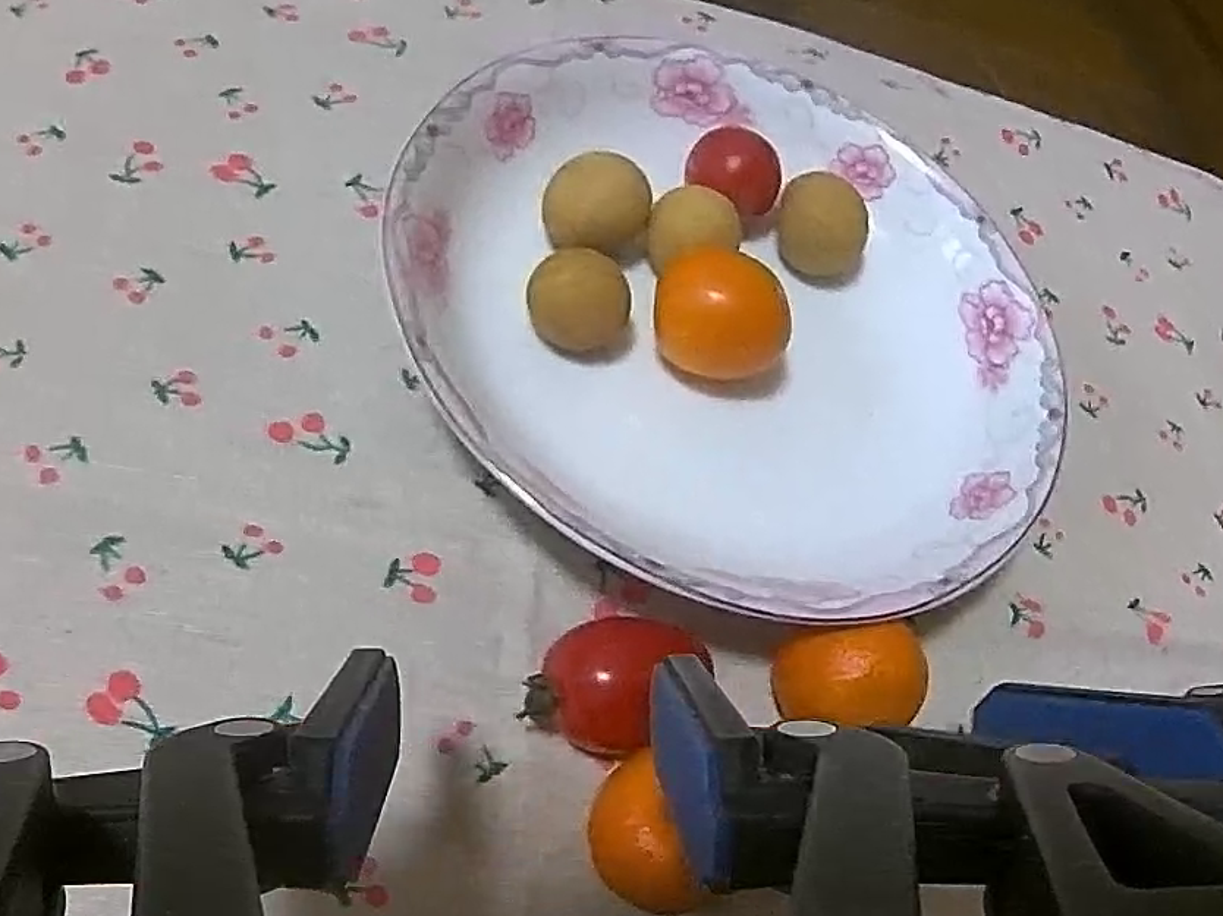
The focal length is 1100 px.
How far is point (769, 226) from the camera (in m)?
0.319
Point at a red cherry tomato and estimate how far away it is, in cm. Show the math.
Position in the image: (588, 691)
Opposite edges: (563, 735), (662, 623)
Apparent size = √((662 - 563)² + (735 - 623)²) = 149 px
Real size ≈ 3.0 cm
Distance from the camera = focal length · real size / apparent size = 1100 · 3.0 / 149 = 22.1 cm
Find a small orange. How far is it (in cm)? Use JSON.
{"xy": [857, 677], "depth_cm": 22.2}
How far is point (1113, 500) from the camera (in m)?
0.305
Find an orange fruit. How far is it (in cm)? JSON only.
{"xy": [628, 830], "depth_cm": 20.0}
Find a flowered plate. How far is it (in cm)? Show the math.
Position in the image: (882, 472)
Opposite edges: (418, 129), (1027, 527)
Apparent size = √((1027 - 418)² + (527 - 129)²) = 728 px
Real size ≈ 18.0 cm
Distance from the camera = focal length · real size / apparent size = 1100 · 18.0 / 728 = 27.2 cm
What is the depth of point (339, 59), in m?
0.330
